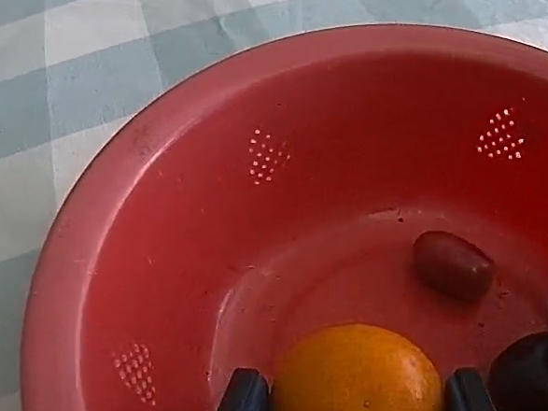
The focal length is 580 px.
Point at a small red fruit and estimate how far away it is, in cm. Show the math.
Pixel: (450, 264)
Endpoints: (413, 248), (490, 287)
Apparent size = √((490 - 413)² + (287 - 248)²) = 86 px
True size ≈ 2.7 cm
Depth = focal length × true size / apparent size = 580 × 2.7 / 86 = 18.2 cm
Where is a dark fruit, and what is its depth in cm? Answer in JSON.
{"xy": [539, 383], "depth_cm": 14.7}
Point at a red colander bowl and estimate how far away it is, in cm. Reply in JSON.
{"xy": [185, 221], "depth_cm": 15.6}
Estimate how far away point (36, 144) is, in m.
0.214
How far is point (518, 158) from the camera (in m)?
0.190
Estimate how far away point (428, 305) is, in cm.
18.2
